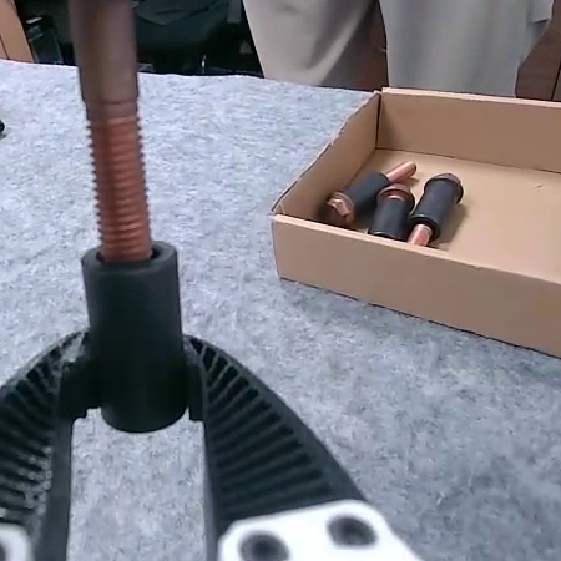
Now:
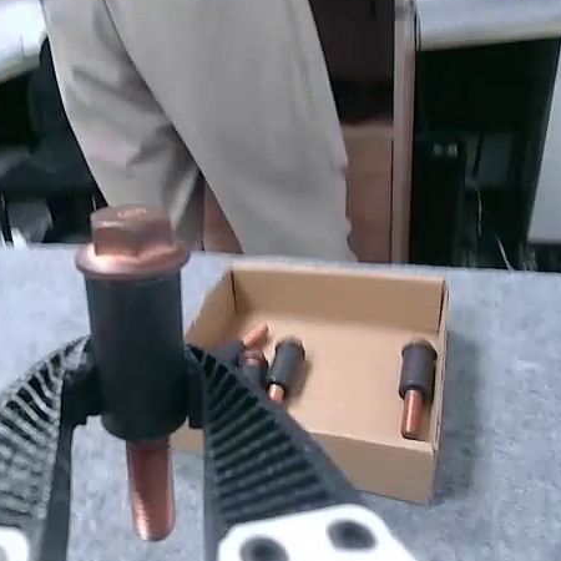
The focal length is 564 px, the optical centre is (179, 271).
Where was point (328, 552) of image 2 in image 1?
on the gripper
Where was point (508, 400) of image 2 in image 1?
out of view
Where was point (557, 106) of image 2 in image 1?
out of view
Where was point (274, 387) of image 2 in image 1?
[420, 227]
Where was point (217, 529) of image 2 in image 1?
on the gripper
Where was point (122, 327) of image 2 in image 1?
moved
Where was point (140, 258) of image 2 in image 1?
moved
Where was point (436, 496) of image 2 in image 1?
out of view
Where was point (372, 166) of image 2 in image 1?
[543, 23]
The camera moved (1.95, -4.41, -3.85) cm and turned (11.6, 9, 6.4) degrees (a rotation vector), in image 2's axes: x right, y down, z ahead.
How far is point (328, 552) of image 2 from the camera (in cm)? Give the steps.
Match in image 1: it moves with the camera, so can't triangulate
Estimated depth ≈ 7.4 cm
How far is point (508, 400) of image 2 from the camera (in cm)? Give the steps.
Match in image 1: out of view, so can't triangulate
Estimated depth ≈ 31.1 cm
